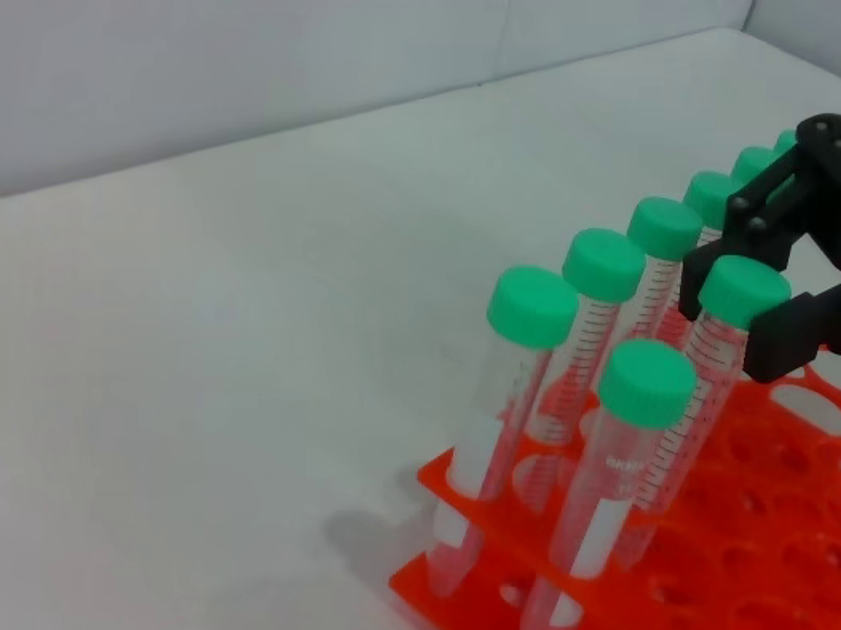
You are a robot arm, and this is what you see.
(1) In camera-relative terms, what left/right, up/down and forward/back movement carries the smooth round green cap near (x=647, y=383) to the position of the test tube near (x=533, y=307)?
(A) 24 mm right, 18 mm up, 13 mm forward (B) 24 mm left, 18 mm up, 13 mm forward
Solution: B
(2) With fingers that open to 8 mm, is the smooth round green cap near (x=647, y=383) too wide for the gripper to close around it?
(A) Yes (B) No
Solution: A
